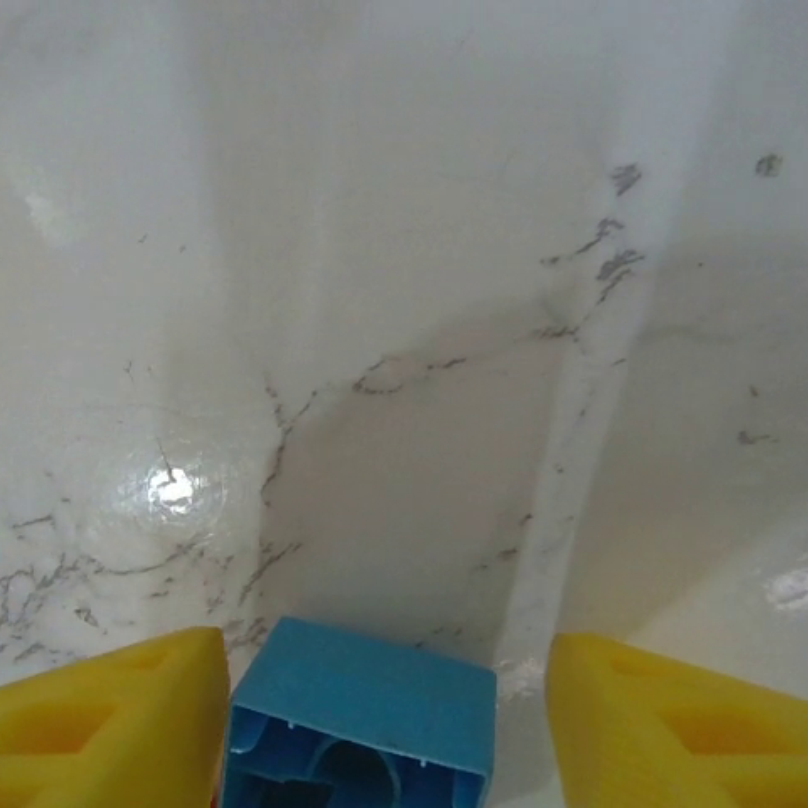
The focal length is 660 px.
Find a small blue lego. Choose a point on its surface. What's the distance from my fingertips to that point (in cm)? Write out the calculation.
Where the fingertips would meet: pixel (389, 665), depth ~ 9.3 cm
Small blue lego: pixel (345, 719), depth ~ 7.8 cm
Forward = object depth - fingertip depth = 7.8 - 9.3 = -1.5 cm
Right of the fingertips ~ -0.5 cm
Down from the fingertips ~ 0.0 cm
Straight-line distance = sqrt(forward**2 + right**2 + down**2) = sqrt((-1.5)**2 + (-0.5)**2 + 0.0**2) = 1.6 cm
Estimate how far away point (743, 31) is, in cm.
7.4
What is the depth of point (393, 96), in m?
0.083
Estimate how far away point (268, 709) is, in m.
0.078
